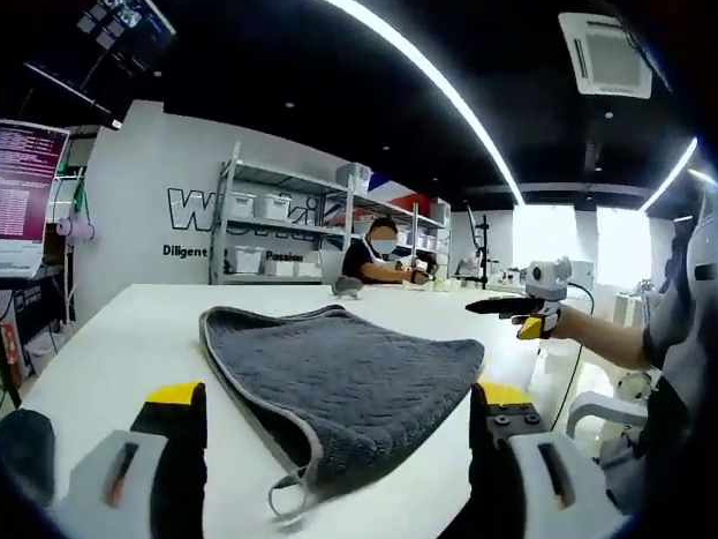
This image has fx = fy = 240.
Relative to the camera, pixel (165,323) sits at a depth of 365 mm.
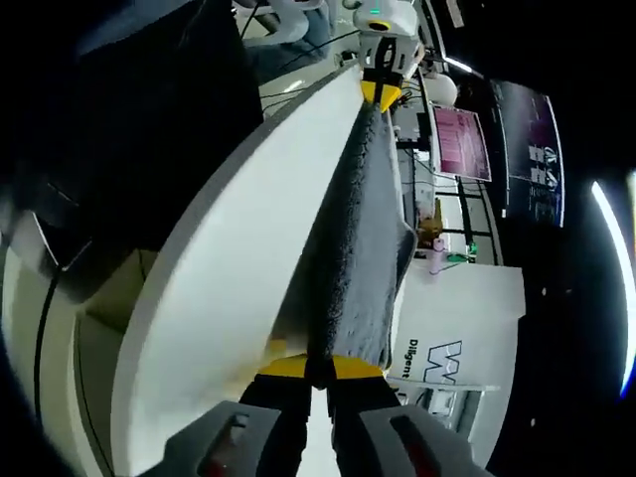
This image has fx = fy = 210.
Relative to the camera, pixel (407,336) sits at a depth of 2433 mm.
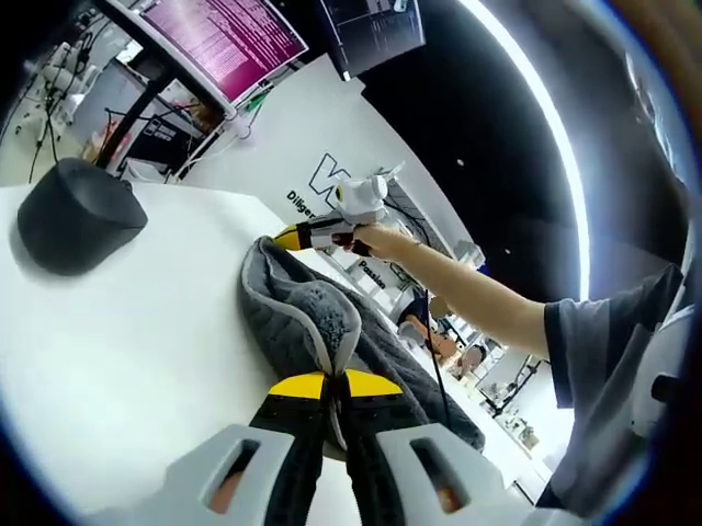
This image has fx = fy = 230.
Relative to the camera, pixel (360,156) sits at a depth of 2658 mm.
